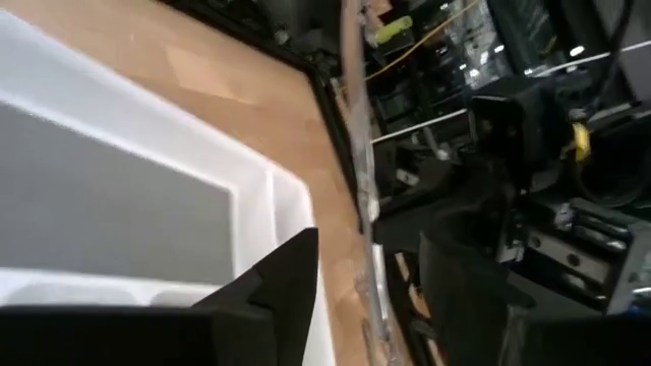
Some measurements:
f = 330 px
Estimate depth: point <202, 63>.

That's 364 mm.

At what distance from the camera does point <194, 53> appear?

I'd say 357 mm.

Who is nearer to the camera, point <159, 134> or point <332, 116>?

Point <159, 134>.

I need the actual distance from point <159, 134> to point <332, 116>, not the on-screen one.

Straight line: 426 mm.

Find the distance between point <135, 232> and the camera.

Looks like 229 mm.

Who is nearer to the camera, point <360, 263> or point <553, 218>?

The nearer one is point <553, 218>.

